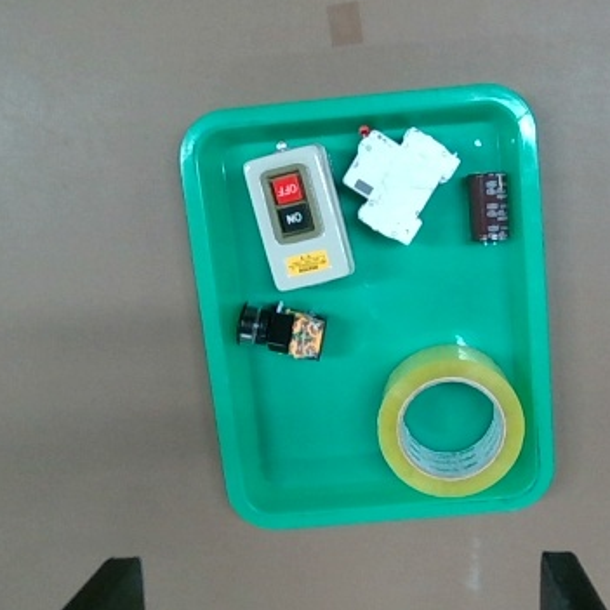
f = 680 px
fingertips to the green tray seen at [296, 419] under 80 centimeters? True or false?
True.

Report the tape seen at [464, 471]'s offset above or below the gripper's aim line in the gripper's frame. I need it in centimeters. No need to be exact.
It's 9 centimeters down.

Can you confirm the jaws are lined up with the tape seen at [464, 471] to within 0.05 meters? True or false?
False.

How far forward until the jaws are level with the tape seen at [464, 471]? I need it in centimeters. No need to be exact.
The tape seen at [464, 471]: 35 centimeters.

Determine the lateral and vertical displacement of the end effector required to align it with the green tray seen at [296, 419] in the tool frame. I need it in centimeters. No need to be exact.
You'd move 7 centimeters left and 6 centimeters down.

